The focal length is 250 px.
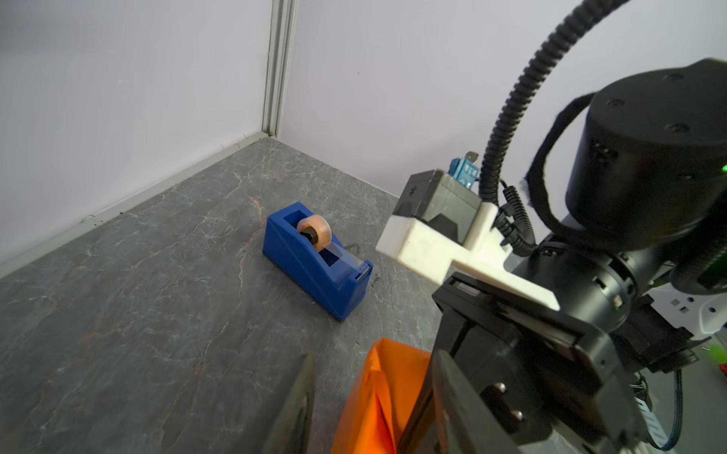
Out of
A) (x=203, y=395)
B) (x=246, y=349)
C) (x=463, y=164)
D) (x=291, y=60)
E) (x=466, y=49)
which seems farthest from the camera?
(x=291, y=60)

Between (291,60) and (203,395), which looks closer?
(203,395)

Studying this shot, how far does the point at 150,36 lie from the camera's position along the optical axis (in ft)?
1.080

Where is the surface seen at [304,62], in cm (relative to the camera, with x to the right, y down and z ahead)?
(-14.5, -34.6, 58.7)

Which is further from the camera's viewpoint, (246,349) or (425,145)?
(425,145)

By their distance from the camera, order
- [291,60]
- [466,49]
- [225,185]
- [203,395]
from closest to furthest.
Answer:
[203,395]
[225,185]
[466,49]
[291,60]

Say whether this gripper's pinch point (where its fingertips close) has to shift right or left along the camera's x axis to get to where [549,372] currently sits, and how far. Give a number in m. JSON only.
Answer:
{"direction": "right", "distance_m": 0.086}

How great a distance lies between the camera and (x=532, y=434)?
0.136m

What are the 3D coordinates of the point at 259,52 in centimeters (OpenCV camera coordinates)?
(-23.0, -34.2, 54.3)

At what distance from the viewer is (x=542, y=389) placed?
13.1 centimetres

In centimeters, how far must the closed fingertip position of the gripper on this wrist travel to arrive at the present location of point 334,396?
21.6

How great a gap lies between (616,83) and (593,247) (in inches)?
3.21

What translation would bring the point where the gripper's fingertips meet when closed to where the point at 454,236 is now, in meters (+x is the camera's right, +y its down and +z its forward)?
(0.040, -0.045, 0.022)

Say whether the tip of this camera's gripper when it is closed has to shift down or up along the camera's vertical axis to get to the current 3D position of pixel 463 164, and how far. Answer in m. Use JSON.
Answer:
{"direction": "up", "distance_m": 0.079}

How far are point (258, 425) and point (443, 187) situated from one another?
99 millimetres

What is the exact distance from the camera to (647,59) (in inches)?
18.55

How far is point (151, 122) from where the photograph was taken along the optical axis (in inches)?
14.54

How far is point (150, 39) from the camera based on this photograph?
33.1 cm

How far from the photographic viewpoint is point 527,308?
132 mm

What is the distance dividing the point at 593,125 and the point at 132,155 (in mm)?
500

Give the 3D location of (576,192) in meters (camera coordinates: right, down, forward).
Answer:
(0.117, -0.016, 0.144)

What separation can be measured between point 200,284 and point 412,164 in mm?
511

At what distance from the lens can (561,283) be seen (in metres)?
0.144

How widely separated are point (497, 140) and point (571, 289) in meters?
0.089

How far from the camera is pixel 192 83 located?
1.357 feet

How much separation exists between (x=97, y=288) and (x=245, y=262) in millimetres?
143

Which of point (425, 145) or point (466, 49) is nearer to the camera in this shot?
point (466, 49)
